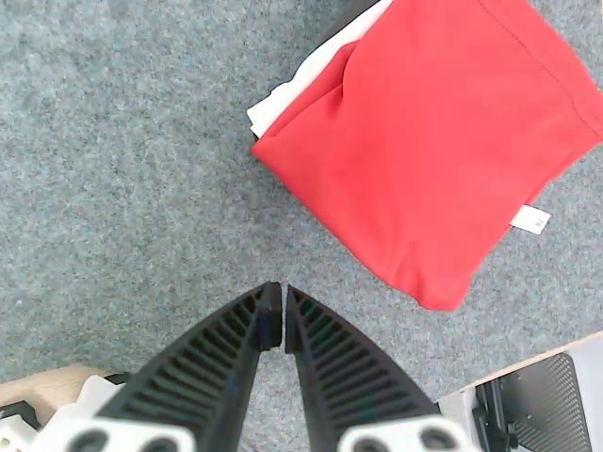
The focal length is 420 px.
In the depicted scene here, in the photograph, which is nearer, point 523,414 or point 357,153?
point 357,153

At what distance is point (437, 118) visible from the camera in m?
0.233

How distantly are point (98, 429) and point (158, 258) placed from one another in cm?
18.6

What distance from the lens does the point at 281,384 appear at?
0.269 metres

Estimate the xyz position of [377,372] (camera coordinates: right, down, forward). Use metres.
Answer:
(0.015, 0.033, 0.095)

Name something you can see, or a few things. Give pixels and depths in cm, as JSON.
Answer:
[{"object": "folded white shirt", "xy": [292, 89], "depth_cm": 24.4}, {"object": "folded red shirt", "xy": [433, 141], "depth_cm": 23.4}]

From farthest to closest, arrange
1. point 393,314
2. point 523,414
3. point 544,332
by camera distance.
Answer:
point 523,414, point 544,332, point 393,314

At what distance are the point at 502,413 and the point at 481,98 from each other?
99.0 cm

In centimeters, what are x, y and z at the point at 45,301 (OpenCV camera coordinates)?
(-14.7, 4.2, 23.5)

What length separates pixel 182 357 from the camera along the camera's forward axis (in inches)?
3.76

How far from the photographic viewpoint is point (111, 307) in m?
0.242

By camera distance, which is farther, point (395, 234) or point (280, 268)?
point (280, 268)

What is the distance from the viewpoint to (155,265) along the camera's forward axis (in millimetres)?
249

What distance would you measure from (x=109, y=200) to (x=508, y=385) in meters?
1.032

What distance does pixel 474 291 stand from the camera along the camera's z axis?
335 mm

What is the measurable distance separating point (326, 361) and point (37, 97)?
22.8 centimetres

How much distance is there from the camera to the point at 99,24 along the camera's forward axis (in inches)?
9.53

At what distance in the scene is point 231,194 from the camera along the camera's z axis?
267 mm
